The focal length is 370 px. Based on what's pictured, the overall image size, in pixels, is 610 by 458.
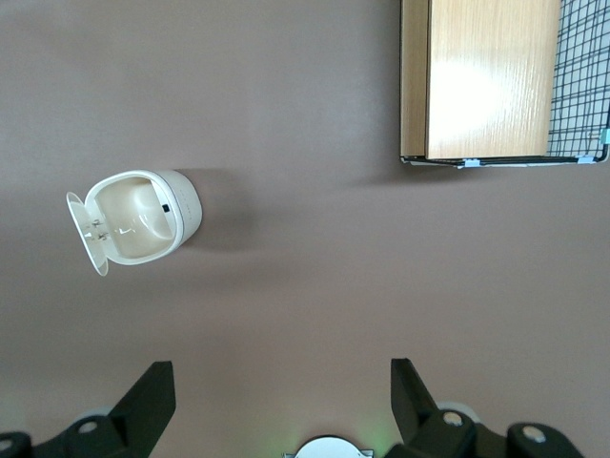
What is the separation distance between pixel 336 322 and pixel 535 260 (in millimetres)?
380

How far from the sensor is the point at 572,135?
0.43 m

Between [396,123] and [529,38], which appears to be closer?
[529,38]

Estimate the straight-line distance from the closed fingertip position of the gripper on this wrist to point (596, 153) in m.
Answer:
0.42

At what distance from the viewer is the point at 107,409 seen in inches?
29.00

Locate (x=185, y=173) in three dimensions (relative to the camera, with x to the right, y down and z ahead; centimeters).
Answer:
(-21.5, -9.8, 63.6)

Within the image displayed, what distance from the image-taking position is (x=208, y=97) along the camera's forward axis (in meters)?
0.61

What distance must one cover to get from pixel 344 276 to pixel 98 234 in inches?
15.84

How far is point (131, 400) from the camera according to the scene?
0.11 metres

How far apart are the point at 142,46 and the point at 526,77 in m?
0.57

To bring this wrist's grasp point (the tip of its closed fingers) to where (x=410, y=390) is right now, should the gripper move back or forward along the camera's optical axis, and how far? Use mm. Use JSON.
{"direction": "back", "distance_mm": 43}

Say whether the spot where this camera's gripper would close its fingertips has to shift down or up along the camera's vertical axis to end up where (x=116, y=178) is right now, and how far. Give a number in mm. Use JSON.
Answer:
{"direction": "up", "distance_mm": 124}

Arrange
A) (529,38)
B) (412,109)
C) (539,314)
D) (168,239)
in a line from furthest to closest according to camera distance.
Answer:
(539,314), (168,239), (412,109), (529,38)

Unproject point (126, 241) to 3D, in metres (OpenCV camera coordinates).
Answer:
(-0.282, 0.019, 0.564)

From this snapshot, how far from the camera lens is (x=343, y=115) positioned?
61.3 cm

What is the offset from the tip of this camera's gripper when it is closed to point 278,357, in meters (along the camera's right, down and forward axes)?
(-0.049, 0.193, 0.554)

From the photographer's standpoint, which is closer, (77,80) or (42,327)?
(77,80)

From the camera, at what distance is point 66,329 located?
27.57 inches

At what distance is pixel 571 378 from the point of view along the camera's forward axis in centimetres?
71.4

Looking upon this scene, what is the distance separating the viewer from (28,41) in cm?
59.2

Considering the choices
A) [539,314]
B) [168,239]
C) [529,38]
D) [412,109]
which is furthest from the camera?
[539,314]

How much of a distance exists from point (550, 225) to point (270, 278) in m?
0.51

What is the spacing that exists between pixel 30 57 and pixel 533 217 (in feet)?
2.94

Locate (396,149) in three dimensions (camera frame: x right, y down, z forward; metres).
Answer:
(0.147, -0.136, 0.624)

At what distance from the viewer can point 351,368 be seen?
71.3 cm

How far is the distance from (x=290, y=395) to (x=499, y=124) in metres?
0.60
